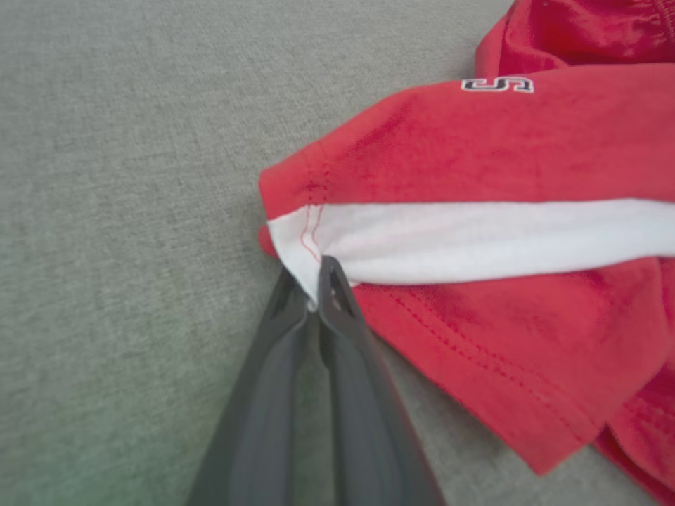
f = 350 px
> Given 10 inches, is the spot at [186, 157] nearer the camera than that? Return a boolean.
True
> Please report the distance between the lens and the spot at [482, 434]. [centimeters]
9.7 centimeters.
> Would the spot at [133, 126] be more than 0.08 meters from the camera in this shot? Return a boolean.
True
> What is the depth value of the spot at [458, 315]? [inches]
4.0 inches.
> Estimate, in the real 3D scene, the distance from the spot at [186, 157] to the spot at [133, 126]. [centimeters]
2.3 centimeters.
